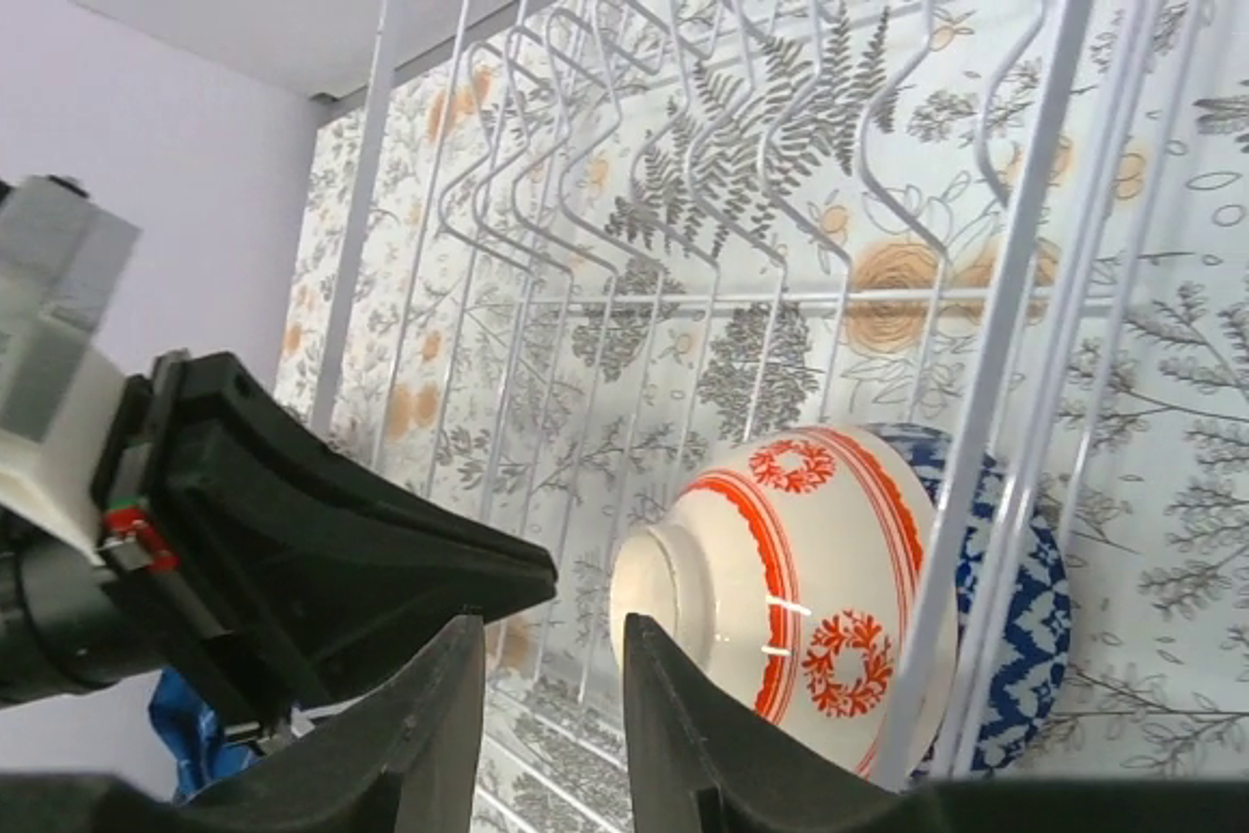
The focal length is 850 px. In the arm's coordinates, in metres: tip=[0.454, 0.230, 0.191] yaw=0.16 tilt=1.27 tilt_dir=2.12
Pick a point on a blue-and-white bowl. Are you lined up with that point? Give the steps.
Blue-and-white bowl: at (1030, 670)
Where the gripper would land if it went straight down: (838, 657)
Offset right in the image ~ 0.025 m
Offset up in the image ~ -0.003 m
Image right, in the arm's axes = (cos(yaw), sin(yaw)) = (cos(0.16), sin(0.16)) = (0.987, 0.159)
Image up, in the arm's axes = (-sin(yaw), cos(yaw)) = (-0.159, 0.987)
Move = offset right * image right + offset up * image up = 0.025 * (0.987, 0.159) + (-0.003) * (-0.159, 0.987) = (0.025, 0.001) m
Goal = tip + move = (0.454, 0.230) + (0.025, 0.001) = (0.479, 0.231) m
Length of the move = sqrt(0.025**2 + 0.001**2) = 0.025 m
Lined up (within 0.02 m)? 0.025 >= 0.02, so no
